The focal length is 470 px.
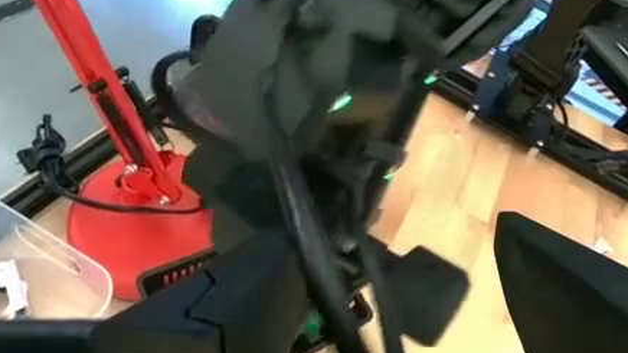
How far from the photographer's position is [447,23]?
0.20m

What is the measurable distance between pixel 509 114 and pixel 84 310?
0.58 metres

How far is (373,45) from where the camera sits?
0.586ft

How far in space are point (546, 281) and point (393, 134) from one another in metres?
0.17

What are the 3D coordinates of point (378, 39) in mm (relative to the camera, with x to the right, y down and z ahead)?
(25, -53, 178)

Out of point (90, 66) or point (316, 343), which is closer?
point (90, 66)

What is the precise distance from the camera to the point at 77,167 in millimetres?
455

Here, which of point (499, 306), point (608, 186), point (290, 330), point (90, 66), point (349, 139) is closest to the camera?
point (290, 330)

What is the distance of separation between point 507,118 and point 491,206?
16.6 cm

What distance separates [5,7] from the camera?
1834mm

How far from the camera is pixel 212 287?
0.07m

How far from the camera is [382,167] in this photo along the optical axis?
253 mm

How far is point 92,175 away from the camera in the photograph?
0.47m

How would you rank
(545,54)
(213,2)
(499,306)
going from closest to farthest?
(499,306), (545,54), (213,2)

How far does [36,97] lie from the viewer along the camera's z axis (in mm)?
1608

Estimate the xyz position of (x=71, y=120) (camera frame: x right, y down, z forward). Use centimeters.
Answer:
(-78.6, -18.6, 158.3)

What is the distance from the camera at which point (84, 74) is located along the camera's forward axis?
341mm

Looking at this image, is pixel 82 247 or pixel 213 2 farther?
pixel 213 2

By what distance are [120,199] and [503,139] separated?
520mm

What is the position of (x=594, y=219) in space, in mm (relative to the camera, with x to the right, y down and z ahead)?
(386, 60, 610)

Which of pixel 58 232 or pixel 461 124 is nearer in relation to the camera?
pixel 58 232

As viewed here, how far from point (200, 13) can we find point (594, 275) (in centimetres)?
226.5

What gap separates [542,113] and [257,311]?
0.71 metres
